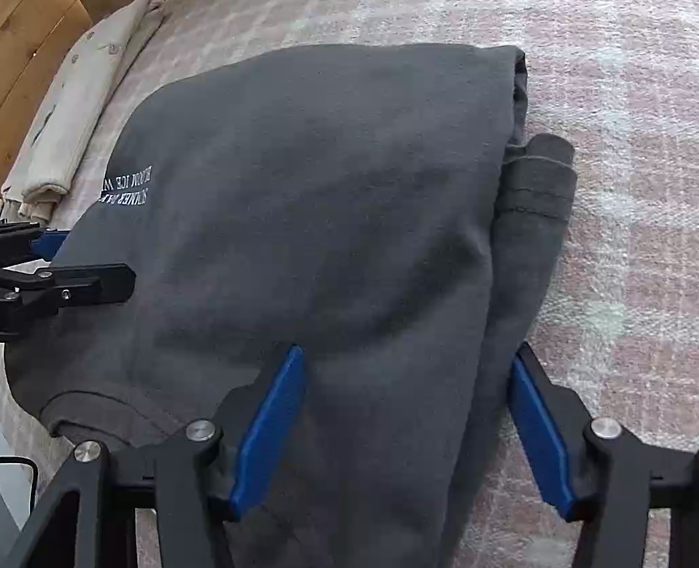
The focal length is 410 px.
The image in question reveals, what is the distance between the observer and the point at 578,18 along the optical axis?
14.9 centimetres

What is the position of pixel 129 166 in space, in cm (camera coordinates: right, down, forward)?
(-11.9, -5.9, 19.1)

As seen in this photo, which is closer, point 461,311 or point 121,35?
point 461,311

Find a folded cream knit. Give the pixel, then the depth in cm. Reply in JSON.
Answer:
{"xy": [79, 111], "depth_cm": 32.4}

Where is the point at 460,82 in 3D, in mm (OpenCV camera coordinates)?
(37, -70, 127)

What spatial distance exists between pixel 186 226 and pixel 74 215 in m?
0.235

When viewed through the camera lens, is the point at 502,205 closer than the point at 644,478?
No

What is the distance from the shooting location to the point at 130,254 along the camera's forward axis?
16.8cm

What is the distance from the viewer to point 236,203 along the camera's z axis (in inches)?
5.54

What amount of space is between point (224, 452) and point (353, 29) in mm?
233

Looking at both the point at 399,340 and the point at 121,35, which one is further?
the point at 121,35

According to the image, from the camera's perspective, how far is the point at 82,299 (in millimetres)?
141

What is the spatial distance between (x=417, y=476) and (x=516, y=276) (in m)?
0.062

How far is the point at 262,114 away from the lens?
14.7 cm

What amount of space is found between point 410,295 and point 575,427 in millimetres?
57

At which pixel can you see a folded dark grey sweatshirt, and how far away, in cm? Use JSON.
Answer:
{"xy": [298, 172], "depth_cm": 13.3}

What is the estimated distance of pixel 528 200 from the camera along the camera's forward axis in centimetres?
11.4

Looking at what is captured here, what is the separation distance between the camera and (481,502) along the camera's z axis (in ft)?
0.365

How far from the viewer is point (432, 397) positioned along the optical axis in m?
0.103
